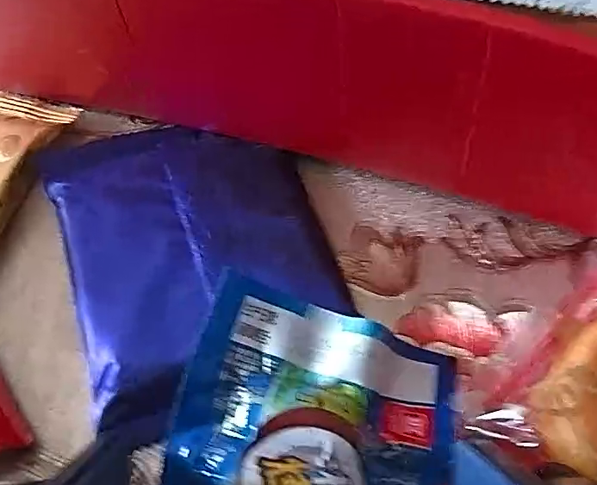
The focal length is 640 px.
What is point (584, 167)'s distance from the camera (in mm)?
155

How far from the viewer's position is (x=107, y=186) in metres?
0.191

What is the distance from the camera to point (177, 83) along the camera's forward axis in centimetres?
19.0

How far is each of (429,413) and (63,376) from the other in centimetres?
10.2

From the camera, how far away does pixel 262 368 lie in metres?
0.146

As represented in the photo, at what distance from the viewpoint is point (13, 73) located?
21.4cm

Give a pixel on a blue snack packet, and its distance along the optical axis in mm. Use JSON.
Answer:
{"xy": [291, 475], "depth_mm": 128}

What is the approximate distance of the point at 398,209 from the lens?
0.632 feet

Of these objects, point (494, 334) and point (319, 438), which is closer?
point (319, 438)

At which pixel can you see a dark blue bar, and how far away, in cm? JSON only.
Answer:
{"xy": [170, 242], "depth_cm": 17.7}

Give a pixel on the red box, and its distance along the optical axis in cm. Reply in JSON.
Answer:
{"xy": [369, 61], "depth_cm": 15.5}

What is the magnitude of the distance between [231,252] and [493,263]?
0.075 metres

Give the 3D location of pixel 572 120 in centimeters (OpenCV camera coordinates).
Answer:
(6.6, -3.1, 14.4)

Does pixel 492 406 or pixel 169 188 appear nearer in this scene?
pixel 492 406

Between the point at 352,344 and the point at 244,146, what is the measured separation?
7.8cm

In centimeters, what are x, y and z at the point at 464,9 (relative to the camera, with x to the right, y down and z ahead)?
(3.7, -5.2, 13.3)

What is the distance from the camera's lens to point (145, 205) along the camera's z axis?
18.5 cm

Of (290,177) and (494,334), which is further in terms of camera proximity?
(290,177)

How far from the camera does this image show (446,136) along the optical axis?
0.168 m

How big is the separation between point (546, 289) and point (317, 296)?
0.222 feet
